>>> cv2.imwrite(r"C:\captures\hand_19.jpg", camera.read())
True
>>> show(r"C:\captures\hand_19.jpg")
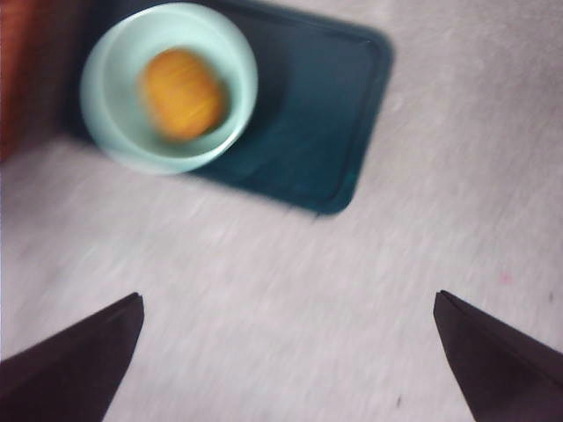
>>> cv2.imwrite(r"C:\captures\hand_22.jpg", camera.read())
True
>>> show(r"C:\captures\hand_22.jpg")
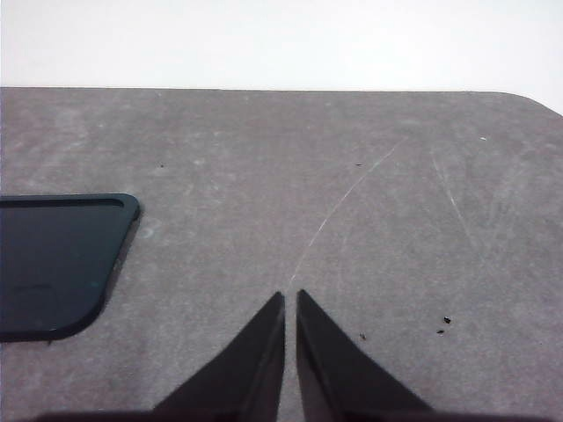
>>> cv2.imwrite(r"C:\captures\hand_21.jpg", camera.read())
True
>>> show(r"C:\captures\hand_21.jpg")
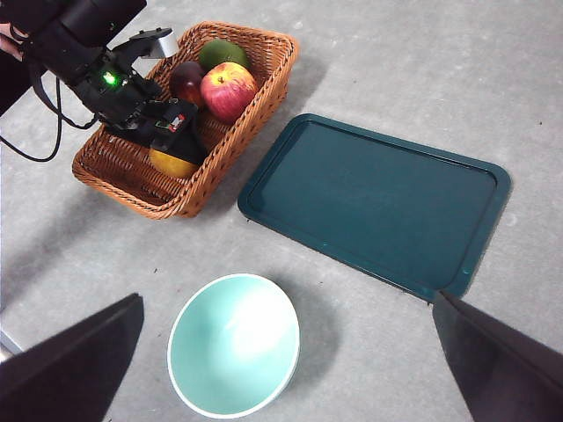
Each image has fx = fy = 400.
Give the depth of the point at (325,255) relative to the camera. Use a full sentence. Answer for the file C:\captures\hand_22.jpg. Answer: The point at (325,255) appears at a camera distance of 32.6 centimeters.
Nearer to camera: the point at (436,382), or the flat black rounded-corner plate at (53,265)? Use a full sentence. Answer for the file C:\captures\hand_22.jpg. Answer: From the camera's viewpoint, the closer of the point at (436,382) and the flat black rounded-corner plate at (53,265) is the point at (436,382).
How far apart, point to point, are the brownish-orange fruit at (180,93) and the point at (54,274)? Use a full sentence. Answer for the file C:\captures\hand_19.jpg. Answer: The straight-line distance between the brownish-orange fruit at (180,93) and the point at (54,274) is 20.2 centimeters.
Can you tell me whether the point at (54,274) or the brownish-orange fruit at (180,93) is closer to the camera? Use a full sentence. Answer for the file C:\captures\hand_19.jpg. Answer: When the point at (54,274) and the brownish-orange fruit at (180,93) are compared by distance to the camera, the closer is the brownish-orange fruit at (180,93).
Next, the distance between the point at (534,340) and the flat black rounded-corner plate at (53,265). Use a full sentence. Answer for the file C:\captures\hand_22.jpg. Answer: The flat black rounded-corner plate at (53,265) lies at a distance from the point at (534,340) of about 34.4 centimeters.
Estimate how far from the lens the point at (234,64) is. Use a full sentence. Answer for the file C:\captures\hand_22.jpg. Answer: The z-distance from the camera to the point at (234,64) is 66.6 centimeters.
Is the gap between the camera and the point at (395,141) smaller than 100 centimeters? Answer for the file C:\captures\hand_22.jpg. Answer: Yes.
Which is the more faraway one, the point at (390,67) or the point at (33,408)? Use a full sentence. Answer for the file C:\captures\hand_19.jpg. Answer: Measured from the camera, the farther of the point at (390,67) and the point at (33,408) is the point at (390,67).
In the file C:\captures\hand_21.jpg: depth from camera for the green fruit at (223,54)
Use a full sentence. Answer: Looking through the camera, the green fruit at (223,54) is about 53.7 centimeters away.
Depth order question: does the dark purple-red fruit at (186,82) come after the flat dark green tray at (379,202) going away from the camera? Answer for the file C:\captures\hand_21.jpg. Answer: Yes.
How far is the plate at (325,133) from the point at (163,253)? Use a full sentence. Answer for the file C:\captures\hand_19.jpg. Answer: As the crow flies, the plate at (325,133) to the point at (163,253) is 17.7 centimeters.
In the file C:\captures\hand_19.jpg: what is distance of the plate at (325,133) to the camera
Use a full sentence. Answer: Relative to the camera, the plate at (325,133) sits at a depth of 33.8 centimeters.
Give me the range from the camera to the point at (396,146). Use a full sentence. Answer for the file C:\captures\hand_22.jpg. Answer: Measured from the camera, the point at (396,146) is 51.6 centimeters away.
